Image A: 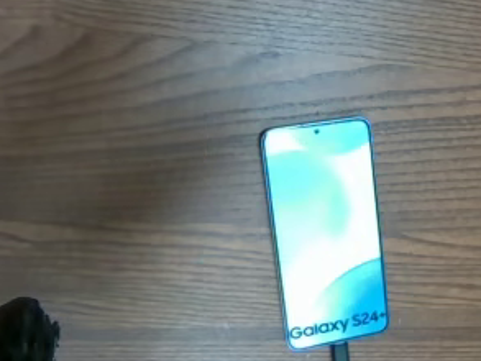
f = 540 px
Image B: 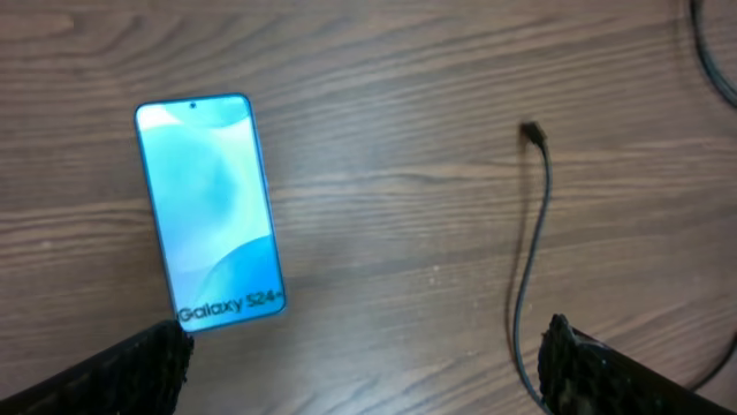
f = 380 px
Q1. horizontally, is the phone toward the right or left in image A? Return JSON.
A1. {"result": "right"}

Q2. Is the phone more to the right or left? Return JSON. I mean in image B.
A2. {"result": "left"}

